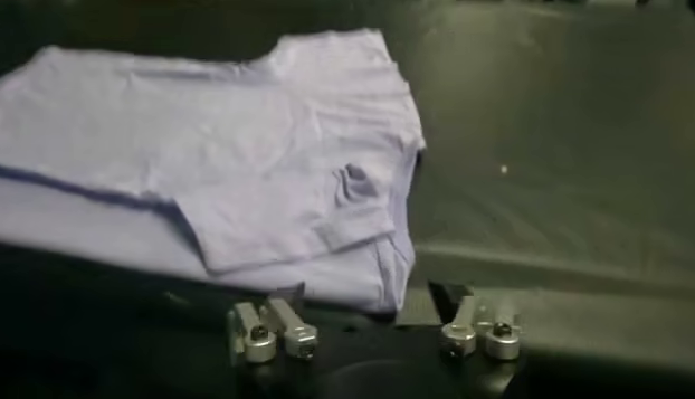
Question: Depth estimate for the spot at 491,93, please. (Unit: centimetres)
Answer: approx. 45.0cm

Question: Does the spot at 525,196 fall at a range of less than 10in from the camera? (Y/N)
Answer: N

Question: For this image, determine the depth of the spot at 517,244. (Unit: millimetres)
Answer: approx. 303mm

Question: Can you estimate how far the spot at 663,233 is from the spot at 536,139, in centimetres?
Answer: approx. 14.2cm

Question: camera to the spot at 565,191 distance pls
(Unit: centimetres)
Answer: approx. 33.9cm

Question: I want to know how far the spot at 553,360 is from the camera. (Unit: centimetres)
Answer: approx. 24.0cm

